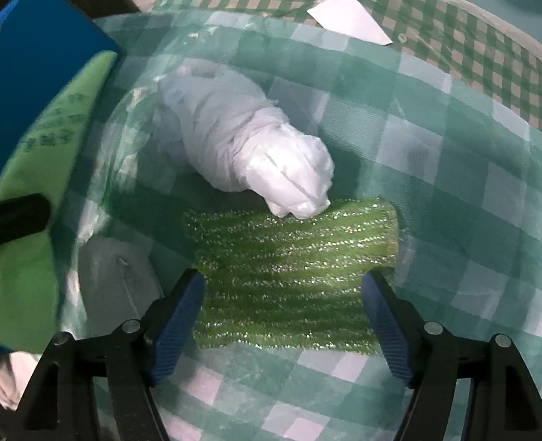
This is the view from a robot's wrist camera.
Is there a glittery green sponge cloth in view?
Yes.

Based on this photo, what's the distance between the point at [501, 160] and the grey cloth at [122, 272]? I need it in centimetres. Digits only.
21.0

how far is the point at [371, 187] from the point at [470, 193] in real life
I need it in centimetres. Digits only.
5.8

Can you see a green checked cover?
Yes.

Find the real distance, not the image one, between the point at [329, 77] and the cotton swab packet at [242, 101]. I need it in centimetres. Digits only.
No cotton swab packet in this image.

